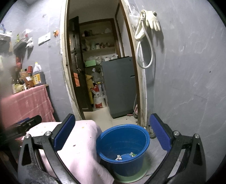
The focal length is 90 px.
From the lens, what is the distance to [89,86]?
1.700m

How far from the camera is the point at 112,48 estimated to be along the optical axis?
1.923m

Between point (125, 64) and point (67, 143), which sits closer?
point (67, 143)

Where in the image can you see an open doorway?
[101, 71]

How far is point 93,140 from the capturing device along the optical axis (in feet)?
1.025

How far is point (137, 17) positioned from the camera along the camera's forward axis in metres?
0.547

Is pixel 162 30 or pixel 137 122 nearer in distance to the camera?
pixel 162 30

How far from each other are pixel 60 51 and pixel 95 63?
46.94 inches

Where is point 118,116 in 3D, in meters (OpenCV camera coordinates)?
(0.105, 0.425, 1.316)

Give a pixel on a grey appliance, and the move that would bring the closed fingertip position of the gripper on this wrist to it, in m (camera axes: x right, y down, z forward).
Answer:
(120, 86), offset (0.119, -0.085, 1.056)

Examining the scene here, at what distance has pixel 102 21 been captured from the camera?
166.8 centimetres

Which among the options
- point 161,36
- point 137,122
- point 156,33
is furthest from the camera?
point 137,122

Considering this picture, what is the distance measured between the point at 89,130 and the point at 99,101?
1.386 meters

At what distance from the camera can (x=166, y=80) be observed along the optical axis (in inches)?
23.25

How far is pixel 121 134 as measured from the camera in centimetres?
49.0

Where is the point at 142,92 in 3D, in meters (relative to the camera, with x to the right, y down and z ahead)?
(0.318, 0.027, 0.852)

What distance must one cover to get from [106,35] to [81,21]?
2.567ft

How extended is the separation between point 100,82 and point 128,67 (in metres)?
0.787

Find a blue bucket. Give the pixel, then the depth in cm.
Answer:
(122, 142), 50.0 cm

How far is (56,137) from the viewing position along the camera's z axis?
2.37 inches
